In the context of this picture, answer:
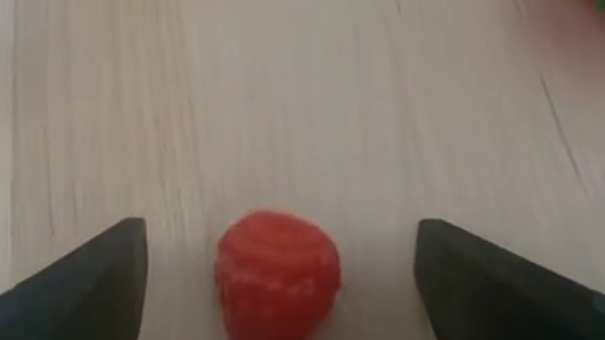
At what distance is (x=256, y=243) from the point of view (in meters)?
0.10

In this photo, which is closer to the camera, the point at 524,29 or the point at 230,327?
the point at 230,327

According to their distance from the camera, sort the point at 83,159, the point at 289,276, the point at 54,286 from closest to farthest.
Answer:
the point at 54,286, the point at 289,276, the point at 83,159

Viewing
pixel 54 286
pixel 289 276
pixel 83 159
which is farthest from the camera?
pixel 83 159

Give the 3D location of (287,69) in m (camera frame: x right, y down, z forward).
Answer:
(-0.004, -0.023, 0.127)

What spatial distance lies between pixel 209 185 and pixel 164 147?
0.01m

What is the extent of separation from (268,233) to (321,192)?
21 mm

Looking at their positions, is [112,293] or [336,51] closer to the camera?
[112,293]

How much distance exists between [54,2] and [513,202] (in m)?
0.12

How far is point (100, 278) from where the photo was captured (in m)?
0.07

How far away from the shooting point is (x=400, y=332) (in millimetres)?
110

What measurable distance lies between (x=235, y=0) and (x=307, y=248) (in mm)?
67

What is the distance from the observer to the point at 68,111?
0.403ft

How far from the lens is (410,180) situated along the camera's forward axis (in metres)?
0.12

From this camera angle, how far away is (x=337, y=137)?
0.12m

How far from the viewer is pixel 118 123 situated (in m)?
0.12

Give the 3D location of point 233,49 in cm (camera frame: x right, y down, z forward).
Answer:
(-1.7, -2.9, 12.8)

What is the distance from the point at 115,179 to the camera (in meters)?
0.12

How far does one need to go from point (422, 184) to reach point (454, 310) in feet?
0.09

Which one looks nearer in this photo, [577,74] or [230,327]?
[230,327]

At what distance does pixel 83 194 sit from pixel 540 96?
0.10 metres

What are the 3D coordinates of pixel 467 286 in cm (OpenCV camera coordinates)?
(2.8, 2.0, 9.7)

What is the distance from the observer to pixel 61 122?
0.400ft
